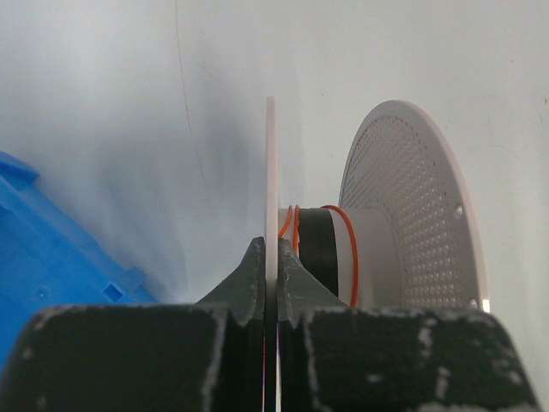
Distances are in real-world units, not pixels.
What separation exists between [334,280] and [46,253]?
0.911 ft

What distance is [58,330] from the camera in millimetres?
34

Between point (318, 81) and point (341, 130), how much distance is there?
0.206 feet

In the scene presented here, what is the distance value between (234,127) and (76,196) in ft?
0.556

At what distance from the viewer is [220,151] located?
1.168ft

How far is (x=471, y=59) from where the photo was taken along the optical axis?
0.446m

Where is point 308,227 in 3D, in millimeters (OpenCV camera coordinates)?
(17, 11, 174)

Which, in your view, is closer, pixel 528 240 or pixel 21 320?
pixel 21 320

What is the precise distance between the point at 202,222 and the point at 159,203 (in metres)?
0.046

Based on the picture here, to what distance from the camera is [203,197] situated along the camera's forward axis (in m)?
0.348

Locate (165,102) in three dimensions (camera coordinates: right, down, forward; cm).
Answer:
(-11.3, -10.7, 34.6)

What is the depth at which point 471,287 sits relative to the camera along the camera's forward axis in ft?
0.361

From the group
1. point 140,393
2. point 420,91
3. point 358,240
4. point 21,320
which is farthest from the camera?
point 420,91

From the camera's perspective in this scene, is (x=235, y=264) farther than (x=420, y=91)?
No

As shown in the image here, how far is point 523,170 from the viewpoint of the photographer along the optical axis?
45.4 centimetres

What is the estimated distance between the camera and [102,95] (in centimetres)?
33.2

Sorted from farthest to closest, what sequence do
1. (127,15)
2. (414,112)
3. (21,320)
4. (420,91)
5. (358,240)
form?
(420,91) > (127,15) > (21,320) > (358,240) > (414,112)

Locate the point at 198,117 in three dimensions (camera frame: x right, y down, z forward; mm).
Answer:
(-79, -92, 353)

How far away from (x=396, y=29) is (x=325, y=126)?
0.164m

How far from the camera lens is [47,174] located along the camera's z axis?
0.314 m

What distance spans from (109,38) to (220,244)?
0.236 m

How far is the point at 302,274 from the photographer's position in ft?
0.342

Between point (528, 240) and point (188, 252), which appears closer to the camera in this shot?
point (188, 252)
